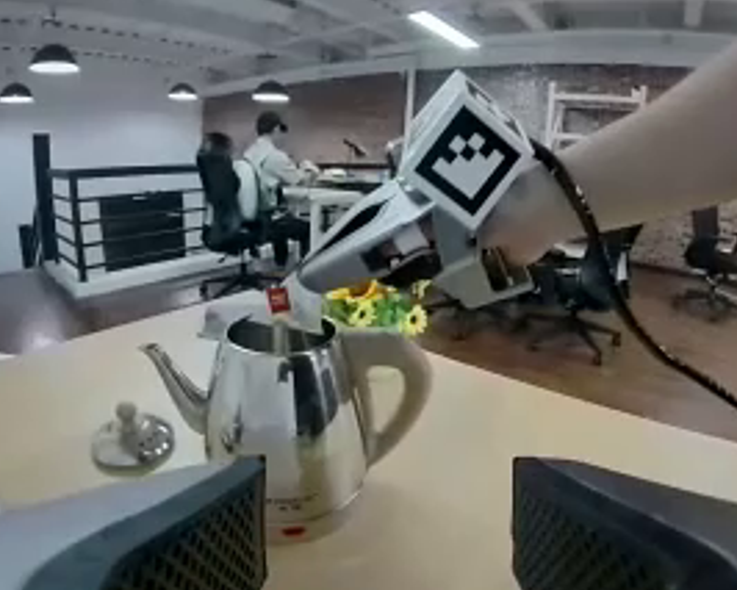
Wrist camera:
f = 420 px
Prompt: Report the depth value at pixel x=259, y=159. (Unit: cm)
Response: 275.6

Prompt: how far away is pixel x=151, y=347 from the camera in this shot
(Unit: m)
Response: 0.335

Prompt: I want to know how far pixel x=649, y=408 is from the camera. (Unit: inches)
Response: 72.1

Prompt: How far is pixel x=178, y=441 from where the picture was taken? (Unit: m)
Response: 0.453

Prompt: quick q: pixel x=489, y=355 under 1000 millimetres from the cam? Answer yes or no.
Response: no

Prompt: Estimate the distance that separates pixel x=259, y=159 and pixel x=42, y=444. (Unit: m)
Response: 2.627

